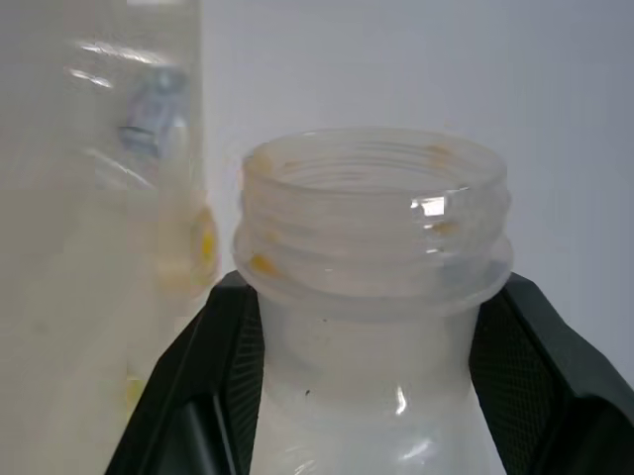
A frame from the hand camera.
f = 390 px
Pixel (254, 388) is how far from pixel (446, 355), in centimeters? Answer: 3.9 centimeters
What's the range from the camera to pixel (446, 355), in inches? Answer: 3.1 inches
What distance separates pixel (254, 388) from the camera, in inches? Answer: 2.9 inches
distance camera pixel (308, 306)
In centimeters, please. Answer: 7.2 centimeters
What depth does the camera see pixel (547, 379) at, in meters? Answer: 0.061 meters
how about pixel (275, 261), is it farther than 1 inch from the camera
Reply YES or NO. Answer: YES
